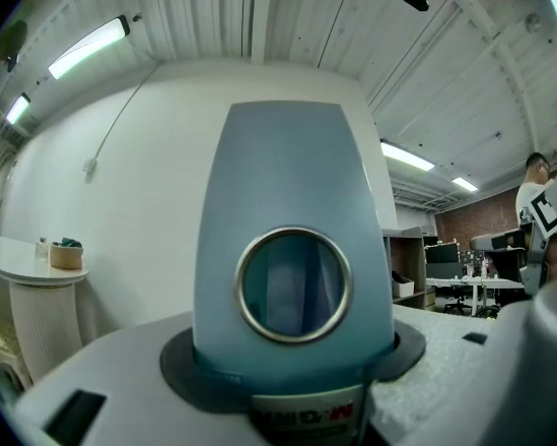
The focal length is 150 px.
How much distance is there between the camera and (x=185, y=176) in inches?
25.72

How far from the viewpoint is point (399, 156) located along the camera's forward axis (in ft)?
5.043

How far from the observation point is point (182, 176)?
65.1 centimetres

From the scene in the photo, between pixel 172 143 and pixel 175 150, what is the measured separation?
5.6 cm

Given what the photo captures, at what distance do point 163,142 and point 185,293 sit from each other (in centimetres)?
76.5

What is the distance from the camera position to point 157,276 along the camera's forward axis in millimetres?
543

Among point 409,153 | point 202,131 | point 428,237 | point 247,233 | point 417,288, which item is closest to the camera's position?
point 247,233

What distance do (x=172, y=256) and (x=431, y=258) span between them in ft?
10.350

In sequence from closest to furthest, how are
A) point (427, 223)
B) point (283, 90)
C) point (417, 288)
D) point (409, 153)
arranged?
point (417, 288) < point (283, 90) < point (409, 153) < point (427, 223)

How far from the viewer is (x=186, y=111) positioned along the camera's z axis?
74.2cm

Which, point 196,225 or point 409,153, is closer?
point 196,225

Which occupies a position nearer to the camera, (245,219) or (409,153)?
(245,219)

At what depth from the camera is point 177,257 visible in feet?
1.880

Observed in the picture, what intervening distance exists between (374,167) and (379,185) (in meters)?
0.126

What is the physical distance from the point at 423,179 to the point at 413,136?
165.4 cm

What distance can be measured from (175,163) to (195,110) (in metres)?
0.389

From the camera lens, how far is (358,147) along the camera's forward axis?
815 millimetres

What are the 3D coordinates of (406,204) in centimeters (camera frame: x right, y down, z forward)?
(363.2, -54.2, 351.3)

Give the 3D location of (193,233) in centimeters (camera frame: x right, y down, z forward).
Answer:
(-35.7, 4.1, 60.3)

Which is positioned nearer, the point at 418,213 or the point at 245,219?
the point at 245,219

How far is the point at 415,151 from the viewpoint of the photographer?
187.7 centimetres

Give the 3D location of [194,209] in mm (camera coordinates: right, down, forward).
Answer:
(-365, -57, 625)

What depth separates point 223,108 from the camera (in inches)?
30.35
